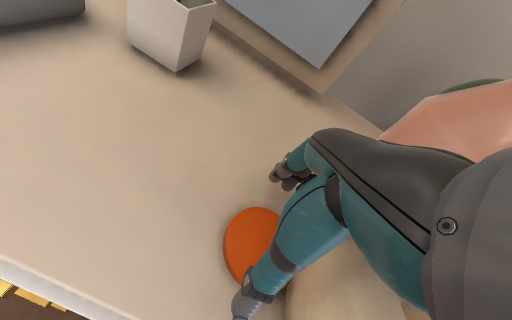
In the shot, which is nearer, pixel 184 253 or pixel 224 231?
pixel 184 253

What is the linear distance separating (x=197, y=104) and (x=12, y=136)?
6.55 inches

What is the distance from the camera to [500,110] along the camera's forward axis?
0.198m

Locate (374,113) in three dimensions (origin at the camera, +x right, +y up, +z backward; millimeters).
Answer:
(485, 190, -849)

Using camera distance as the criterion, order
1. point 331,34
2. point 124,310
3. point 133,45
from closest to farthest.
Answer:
point 124,310 → point 133,45 → point 331,34

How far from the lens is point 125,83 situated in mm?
236

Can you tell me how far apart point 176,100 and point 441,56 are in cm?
85.2

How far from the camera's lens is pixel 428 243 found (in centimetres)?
4.8

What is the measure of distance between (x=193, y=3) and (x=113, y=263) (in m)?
0.313

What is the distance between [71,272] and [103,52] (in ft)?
0.785

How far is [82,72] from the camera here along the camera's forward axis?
21.8cm

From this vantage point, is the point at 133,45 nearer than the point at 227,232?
No

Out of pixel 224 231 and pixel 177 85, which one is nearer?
pixel 224 231

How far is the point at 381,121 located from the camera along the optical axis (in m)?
0.862

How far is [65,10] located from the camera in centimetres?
23.7

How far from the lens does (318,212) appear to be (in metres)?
0.085

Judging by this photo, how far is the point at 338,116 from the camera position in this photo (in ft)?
1.508

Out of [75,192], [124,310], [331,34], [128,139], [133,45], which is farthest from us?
[331,34]

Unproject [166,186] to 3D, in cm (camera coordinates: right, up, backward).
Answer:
(-8.2, -2.4, -19.0)

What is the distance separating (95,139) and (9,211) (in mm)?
74

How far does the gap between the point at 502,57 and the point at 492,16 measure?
0.134 m

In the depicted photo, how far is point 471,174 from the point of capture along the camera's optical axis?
0.151 ft

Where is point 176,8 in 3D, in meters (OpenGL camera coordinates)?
(-0.086, 0.164, -0.225)
